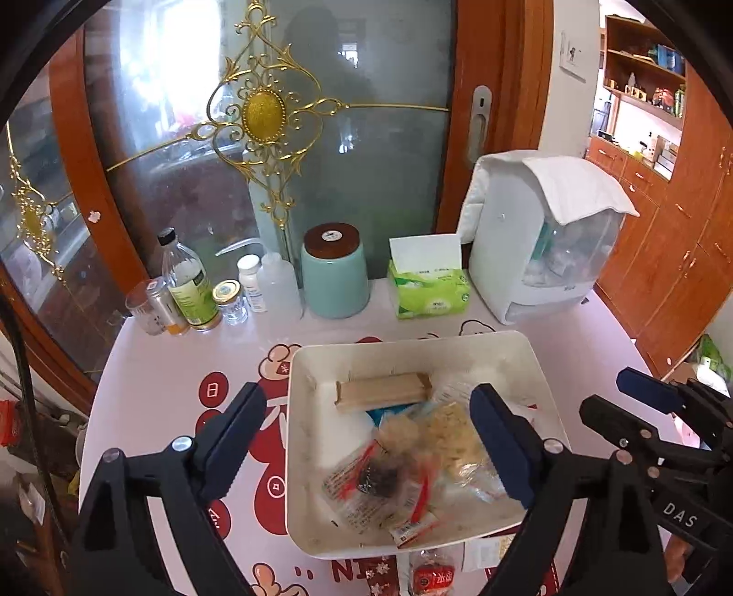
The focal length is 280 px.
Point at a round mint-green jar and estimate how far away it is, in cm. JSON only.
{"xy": [336, 279], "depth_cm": 42.4}
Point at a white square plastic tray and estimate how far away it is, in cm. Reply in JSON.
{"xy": [302, 412], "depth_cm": 32.2}
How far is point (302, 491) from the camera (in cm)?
25.6
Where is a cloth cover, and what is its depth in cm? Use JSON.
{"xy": [579, 187], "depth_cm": 27.8}
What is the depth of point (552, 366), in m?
0.405
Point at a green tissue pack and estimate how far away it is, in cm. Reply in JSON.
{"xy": [428, 293], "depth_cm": 44.9}
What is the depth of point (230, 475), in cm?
7.2
